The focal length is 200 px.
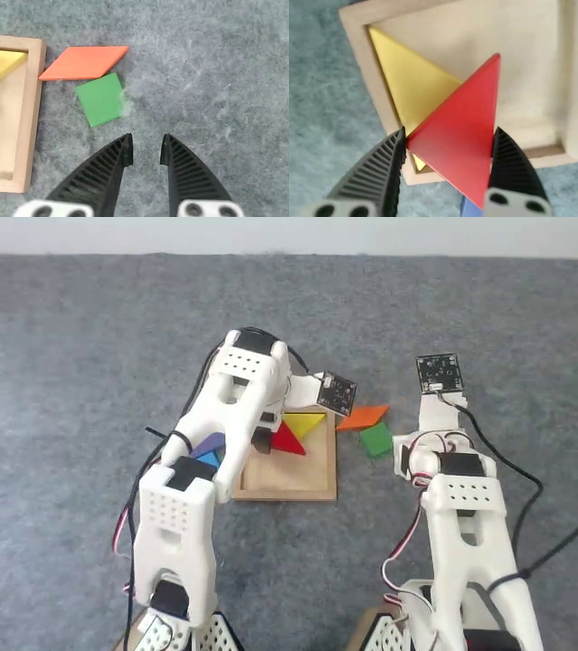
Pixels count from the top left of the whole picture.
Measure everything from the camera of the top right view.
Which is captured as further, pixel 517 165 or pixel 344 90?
pixel 344 90

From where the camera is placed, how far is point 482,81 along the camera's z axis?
0.098 metres

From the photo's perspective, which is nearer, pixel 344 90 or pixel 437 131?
pixel 437 131

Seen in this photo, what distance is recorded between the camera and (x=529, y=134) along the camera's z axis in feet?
0.447

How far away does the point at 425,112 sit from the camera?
0.409 feet

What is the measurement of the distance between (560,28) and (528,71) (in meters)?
0.026

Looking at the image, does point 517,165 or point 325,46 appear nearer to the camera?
point 517,165

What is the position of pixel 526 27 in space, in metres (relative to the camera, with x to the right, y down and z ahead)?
(0.049, -0.042, 0.107)

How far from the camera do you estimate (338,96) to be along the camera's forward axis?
0.438 ft

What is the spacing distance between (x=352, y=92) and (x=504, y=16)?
0.327 ft

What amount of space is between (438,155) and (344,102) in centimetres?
7.2

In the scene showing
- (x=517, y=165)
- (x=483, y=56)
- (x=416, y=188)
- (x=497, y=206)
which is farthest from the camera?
(x=416, y=188)

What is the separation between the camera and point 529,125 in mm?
133

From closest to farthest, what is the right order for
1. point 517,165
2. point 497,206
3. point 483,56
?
point 497,206 < point 517,165 < point 483,56

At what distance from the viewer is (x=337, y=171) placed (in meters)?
0.164

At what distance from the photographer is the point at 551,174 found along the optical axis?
6.05 inches

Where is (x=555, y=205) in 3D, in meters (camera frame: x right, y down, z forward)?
(0.101, 0.079, 0.168)

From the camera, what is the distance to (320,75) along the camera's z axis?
12.8cm

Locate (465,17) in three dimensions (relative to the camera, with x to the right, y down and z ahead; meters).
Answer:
(0.017, -0.047, 0.107)

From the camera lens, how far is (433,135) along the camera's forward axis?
110 millimetres

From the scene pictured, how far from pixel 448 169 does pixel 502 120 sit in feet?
0.157
